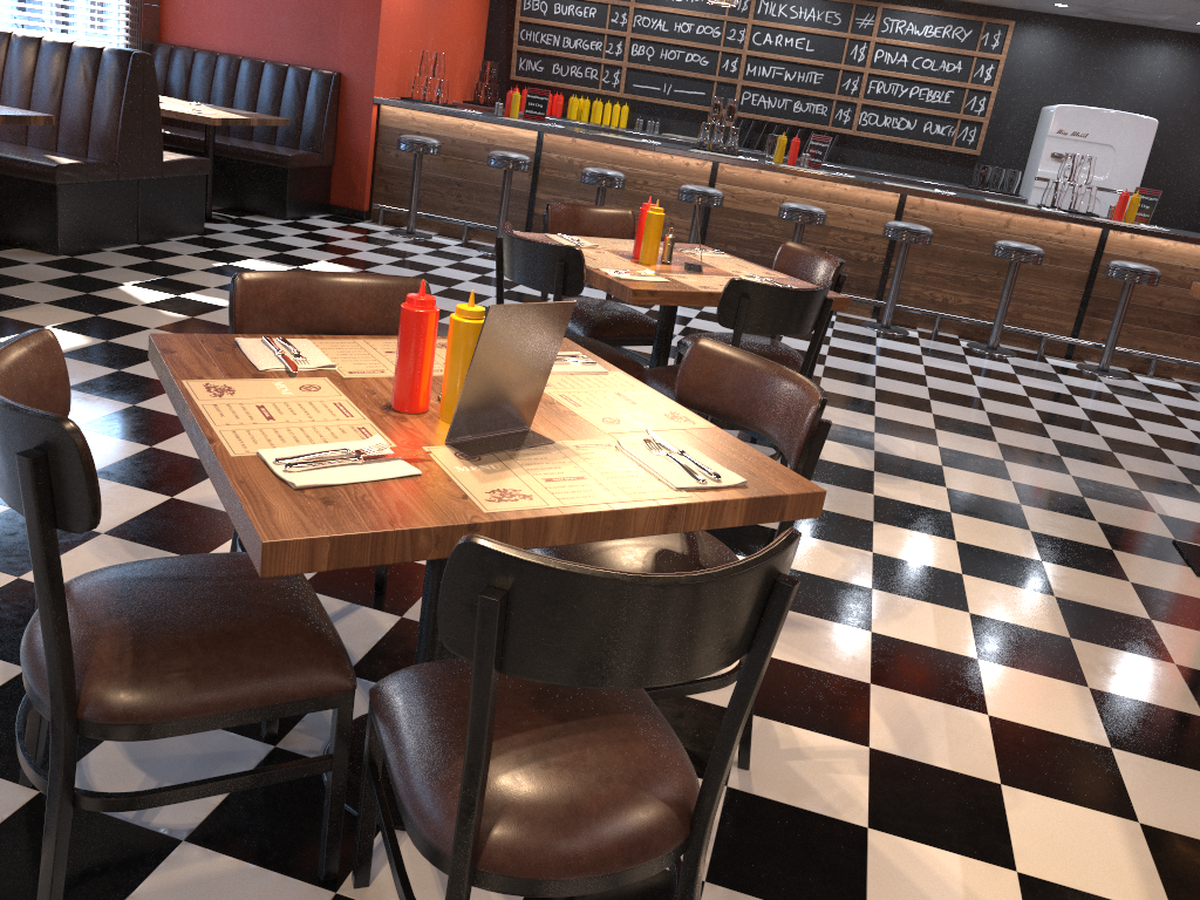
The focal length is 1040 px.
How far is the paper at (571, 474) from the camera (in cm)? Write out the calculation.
Edges: (425, 448), (686, 494)
True span ≈ 43.0 cm
Span in pixels = √((686 − 425)² + (494 − 448)²) = 265 px
Depth = focal length × true span / span in pixels = 1040 × 43.0 / 265 = 168.8 cm
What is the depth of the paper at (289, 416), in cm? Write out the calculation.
Edges: (186, 381), (391, 452)
True span ≈ 36.8 cm
Span in pixels = √((391 − 186)² + (452 − 381)²) = 217 px
Depth = focal length × true span / span in pixels = 1040 × 36.8 / 217 = 176.4 cm
